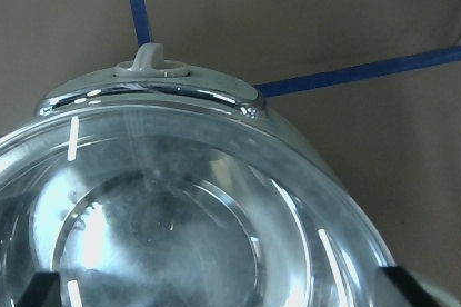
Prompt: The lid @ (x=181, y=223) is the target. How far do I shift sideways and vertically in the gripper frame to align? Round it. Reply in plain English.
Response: The sideways and vertical offset from the gripper's axis to the lid @ (x=181, y=223) is 1 cm to the left and 3 cm down.

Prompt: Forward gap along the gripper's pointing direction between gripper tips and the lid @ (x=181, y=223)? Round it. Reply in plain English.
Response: The lid @ (x=181, y=223) lies ahead of the gripper tips, along the gripper axis, by 14 cm.

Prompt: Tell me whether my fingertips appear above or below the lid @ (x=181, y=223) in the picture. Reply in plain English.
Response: The fingertips appear below the lid @ (x=181, y=223) in the picture.

